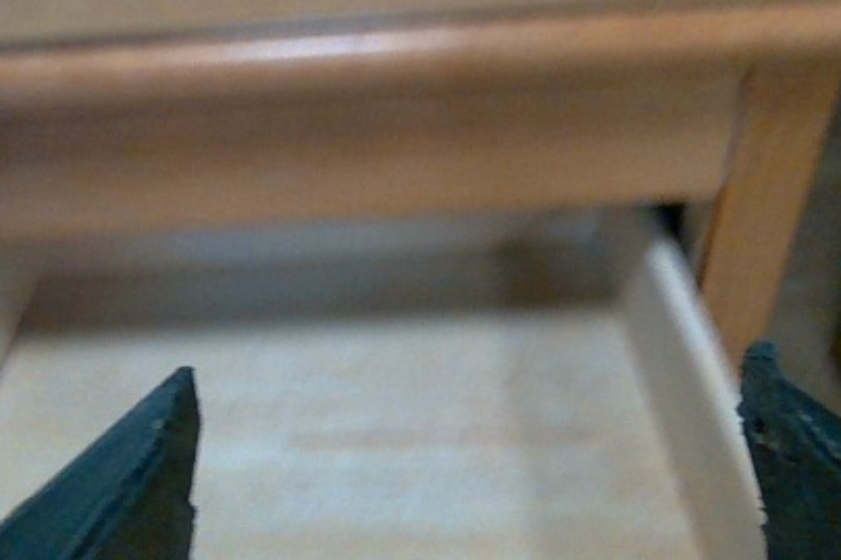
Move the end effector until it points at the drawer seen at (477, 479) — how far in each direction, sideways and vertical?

31 millimetres to the right, then 223 millimetres down

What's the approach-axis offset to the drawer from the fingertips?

183 millimetres

